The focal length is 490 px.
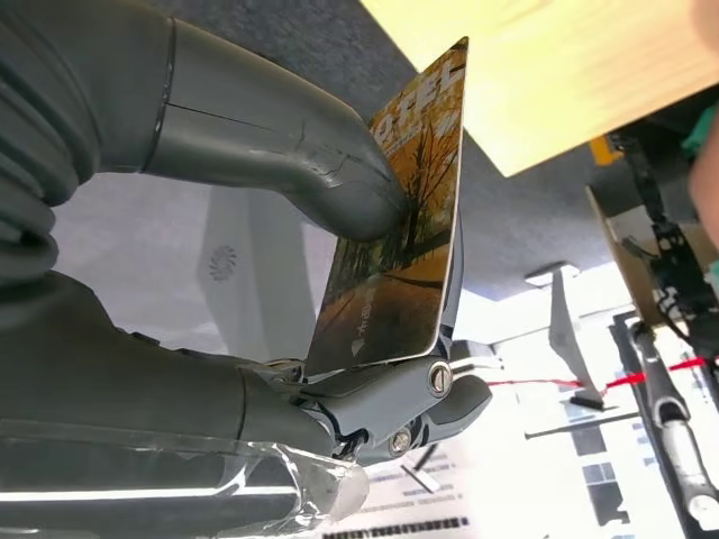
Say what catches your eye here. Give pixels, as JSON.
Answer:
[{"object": "orange hotel room key card", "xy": [394, 236]}]

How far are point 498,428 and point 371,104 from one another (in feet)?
11.064

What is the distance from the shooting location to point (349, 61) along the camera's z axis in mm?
1338

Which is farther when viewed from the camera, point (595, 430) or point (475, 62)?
point (595, 430)

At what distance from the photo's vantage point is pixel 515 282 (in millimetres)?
3435

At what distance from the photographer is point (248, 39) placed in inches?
48.61

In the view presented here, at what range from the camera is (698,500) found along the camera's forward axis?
54.72 inches

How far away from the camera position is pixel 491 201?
2.317 metres

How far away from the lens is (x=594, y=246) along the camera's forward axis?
3.062m

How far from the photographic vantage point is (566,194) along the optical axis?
237.6 centimetres

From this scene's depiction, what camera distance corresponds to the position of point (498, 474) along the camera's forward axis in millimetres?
3934

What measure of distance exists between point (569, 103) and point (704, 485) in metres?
1.517

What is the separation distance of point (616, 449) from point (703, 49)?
13.349ft

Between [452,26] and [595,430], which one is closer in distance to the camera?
[452,26]

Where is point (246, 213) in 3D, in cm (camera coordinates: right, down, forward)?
(-27.5, -13.7, 121.0)

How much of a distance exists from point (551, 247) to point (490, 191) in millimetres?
956

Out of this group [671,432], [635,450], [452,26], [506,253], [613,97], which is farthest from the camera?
[635,450]

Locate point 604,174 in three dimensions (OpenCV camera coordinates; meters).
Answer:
(1.179, -0.455, 2.253)
